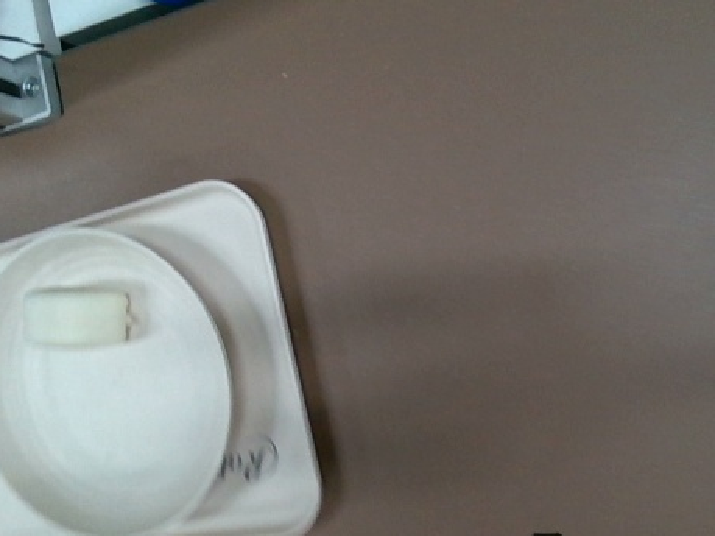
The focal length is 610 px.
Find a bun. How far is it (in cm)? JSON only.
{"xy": [77, 317], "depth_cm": 37.4}
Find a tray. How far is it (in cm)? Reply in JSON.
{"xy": [274, 418], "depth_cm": 36.5}
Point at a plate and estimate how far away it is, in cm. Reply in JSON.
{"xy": [95, 449], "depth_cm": 40.7}
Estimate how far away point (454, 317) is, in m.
0.333
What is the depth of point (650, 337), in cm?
30.5
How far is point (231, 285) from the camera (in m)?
0.366
